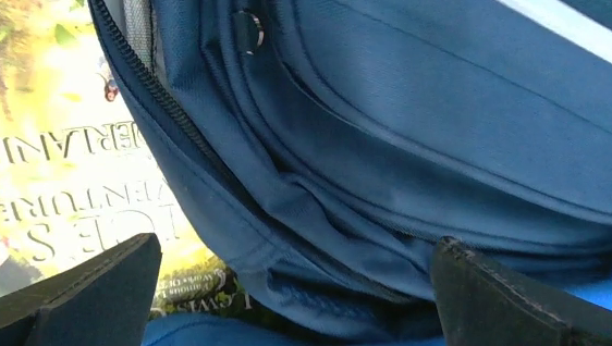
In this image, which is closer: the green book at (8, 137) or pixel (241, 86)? Pixel (241, 86)
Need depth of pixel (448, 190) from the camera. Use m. Around 0.17 m
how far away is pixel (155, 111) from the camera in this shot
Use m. Around 0.15 m
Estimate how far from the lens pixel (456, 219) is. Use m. Around 0.18 m
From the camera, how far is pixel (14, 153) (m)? Around 0.17 m
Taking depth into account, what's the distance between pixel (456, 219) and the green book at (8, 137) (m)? Around 0.17 m
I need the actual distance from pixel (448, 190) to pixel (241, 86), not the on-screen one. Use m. Around 0.08 m
